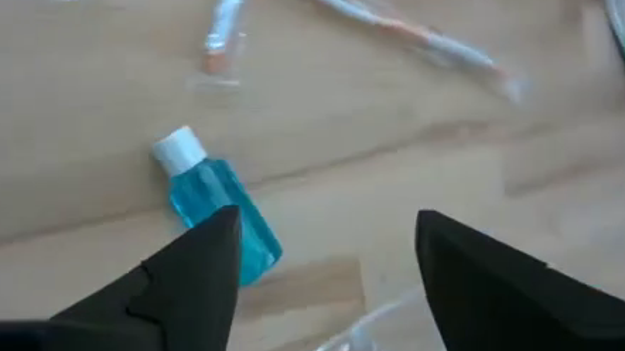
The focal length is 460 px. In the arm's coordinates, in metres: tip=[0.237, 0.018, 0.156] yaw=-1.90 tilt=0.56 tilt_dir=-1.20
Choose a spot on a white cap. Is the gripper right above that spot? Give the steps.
White cap: pixel (178, 150)
Spot straight below the gripper: (190, 186)
Error right in the picture ≈ -0.004 m
Error up in the picture ≈ 0.019 m
Picture right, in the arm's axes = (cos(yaw), sin(yaw)) = (cos(-1.90), sin(-1.90)) = (-0.323, -0.946)
Picture up, in the arm's axes = (-sin(yaw), cos(yaw)) = (0.946, -0.323)
Move = error right × picture right + error up × picture up = -0.004 × (-0.323, -0.946) + 0.019 × (0.946, -0.323) = (0.019, -0.002) m
Target = tip + move = (0.237, 0.018) + (0.019, -0.002) = (0.256, 0.016) m
Length of the move = √(0.019² + (-0.002)²) = 0.019 m
Lined up (within 0.02 m)? 0.019 < 0.02, so yes
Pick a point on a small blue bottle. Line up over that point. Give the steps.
Small blue bottle: pixel (207, 187)
Spot straight below the gripper: (190, 186)
Error right in the picture ≈ 0.009 m
Error up in the picture ≈ -0.001 m
Picture right, in the arm's axes = (cos(yaw), sin(yaw)) = (cos(-1.90), sin(-1.90)) = (-0.323, -0.946)
Picture up, in the arm's axes = (-sin(yaw), cos(yaw)) = (0.946, -0.323)
Move = error right × picture right + error up × picture up = 0.009 × (-0.323, -0.946) + (-0.001) × (0.946, -0.323) = (-0.004, -0.008) m
Target = tip + move = (0.237, 0.018) + (-0.004, -0.008) = (0.233, 0.010) m
Length of the move = √((-0.004)² + (-0.008)²) = 0.009 m
Lined up before moving (within 0.02 m)? 0.009 < 0.02, so yes
